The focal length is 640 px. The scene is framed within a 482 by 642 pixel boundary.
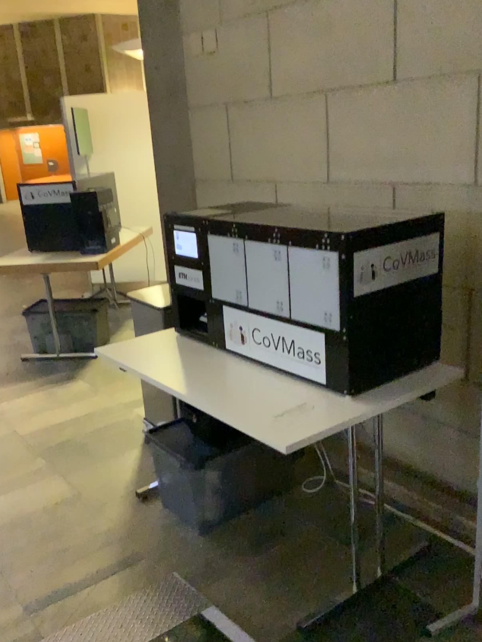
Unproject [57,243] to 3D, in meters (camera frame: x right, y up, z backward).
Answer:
(-1.42, 0.60, -4.94)

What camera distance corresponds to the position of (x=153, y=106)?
148 inches

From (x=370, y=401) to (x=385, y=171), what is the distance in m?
1.18

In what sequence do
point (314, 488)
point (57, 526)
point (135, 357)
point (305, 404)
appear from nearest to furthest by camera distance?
point (305, 404) < point (135, 357) < point (57, 526) < point (314, 488)

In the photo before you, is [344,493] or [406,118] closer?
[406,118]

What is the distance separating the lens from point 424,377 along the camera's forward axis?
2.05 m

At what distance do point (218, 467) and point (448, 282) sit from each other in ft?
3.77

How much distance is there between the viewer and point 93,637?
199 cm

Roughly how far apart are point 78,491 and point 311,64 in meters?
2.20

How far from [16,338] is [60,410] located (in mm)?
1410

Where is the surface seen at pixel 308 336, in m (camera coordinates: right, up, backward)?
(0.22, -0.05, -2.05)

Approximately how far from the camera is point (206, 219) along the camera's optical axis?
2.37m

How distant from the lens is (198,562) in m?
2.33

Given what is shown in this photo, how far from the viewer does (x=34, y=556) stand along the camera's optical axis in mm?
2430

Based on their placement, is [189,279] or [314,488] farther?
[314,488]

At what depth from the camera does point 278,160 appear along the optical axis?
10.5ft

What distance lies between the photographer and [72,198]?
16.0 ft

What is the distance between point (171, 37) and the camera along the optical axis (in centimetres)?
366

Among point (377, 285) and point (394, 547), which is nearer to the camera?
point (377, 285)

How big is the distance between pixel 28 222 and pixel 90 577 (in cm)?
328

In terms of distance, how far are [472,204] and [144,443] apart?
5.39 ft

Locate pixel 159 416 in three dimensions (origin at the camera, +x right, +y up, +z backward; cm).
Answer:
(-38, -45, -296)

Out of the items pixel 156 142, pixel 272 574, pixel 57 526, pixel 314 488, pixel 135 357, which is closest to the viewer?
pixel 272 574
